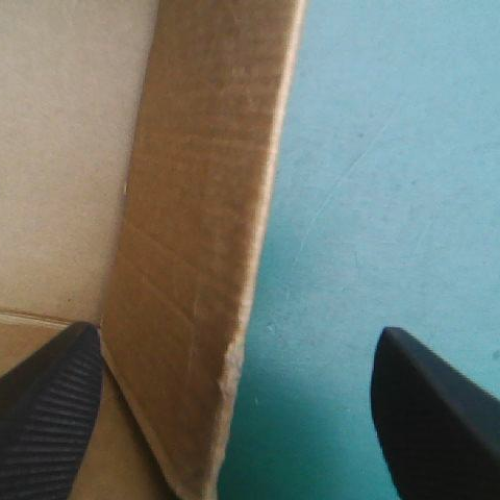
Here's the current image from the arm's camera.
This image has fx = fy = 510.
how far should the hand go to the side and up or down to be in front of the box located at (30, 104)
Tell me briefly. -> Translate 81 millimetres left and 46 millimetres up.
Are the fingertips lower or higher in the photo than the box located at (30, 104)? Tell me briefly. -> The fingertips are lower in the photo.
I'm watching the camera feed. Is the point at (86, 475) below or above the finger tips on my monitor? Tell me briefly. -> In the camera image, the point at (86, 475) is below the finger tips.
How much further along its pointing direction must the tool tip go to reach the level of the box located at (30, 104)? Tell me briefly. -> 105 millimetres.
